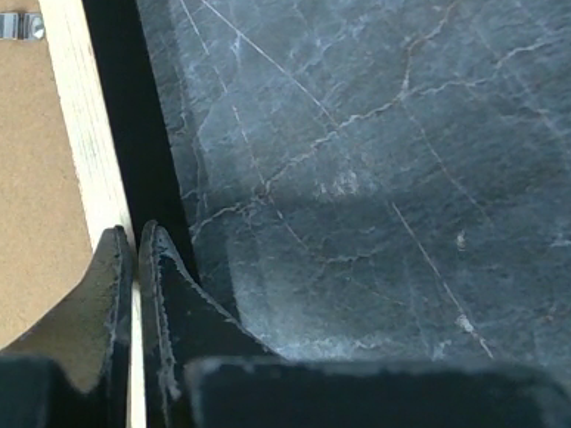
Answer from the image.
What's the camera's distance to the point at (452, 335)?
Relative to the camera, the point at (452, 335) sits at a depth of 13.7 cm.
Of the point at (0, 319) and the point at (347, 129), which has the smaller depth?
Looking at the point at (0, 319) and the point at (347, 129), what sits nearer the lens is the point at (347, 129).
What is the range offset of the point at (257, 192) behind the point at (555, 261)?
Relative to the point at (555, 261), the point at (257, 192) is further back by 2.7 cm.
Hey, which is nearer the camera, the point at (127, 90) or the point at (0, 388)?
The point at (127, 90) and the point at (0, 388) differ in depth, and the closer of them is the point at (0, 388).
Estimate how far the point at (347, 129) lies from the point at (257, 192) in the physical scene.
A straight line from the point at (257, 192) to the point at (347, 129) would be 2.7 cm long.
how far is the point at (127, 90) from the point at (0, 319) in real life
The segment joining the point at (0, 319) and the point at (127, 90) has a length of 9.4 cm.
